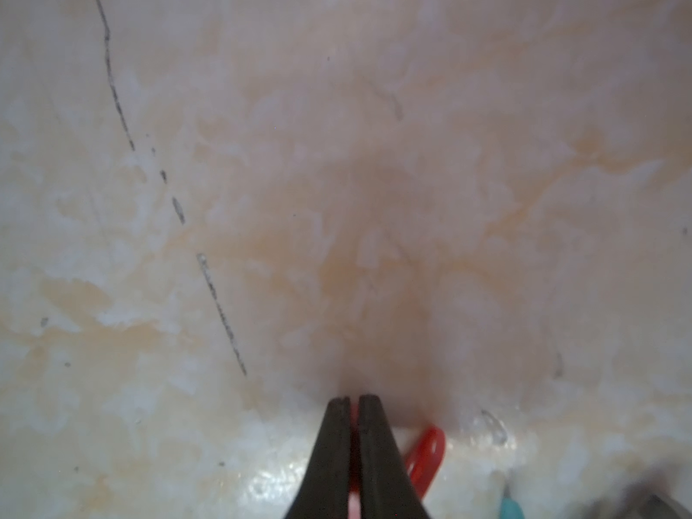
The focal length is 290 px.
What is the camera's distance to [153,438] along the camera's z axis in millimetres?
112

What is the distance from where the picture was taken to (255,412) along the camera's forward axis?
0.106 meters

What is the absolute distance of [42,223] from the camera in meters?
0.109

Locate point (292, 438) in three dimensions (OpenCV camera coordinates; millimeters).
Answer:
(-19, 60, 105)

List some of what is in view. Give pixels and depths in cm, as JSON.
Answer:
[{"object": "red clothespin", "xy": [424, 449], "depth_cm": 9.7}]

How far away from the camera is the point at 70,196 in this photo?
10.7 cm

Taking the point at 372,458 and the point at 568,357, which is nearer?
the point at 372,458

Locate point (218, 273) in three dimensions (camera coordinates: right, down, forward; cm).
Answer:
(-4.5, 0.5, 10.3)

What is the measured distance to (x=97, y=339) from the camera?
0.111 m

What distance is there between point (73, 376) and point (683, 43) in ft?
0.746

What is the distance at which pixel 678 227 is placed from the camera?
85 mm

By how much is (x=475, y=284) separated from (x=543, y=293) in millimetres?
21

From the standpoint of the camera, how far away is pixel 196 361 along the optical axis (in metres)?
0.107

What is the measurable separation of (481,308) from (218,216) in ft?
0.304

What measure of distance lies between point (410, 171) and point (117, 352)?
0.402ft

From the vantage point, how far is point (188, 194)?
102 millimetres

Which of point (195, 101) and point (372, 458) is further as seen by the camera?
point (195, 101)
